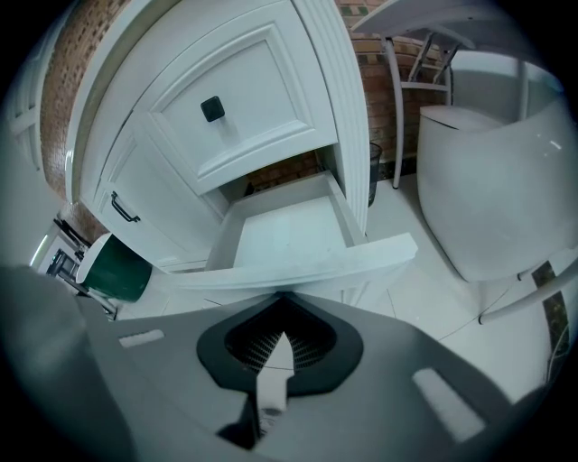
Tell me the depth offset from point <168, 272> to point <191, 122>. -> approx. -44.1 cm
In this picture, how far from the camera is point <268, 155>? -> approx. 19.6 cm
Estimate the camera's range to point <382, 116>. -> approx. 48.8 cm
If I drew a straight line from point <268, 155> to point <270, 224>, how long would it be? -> approx. 13.8 cm
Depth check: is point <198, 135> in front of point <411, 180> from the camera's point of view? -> yes
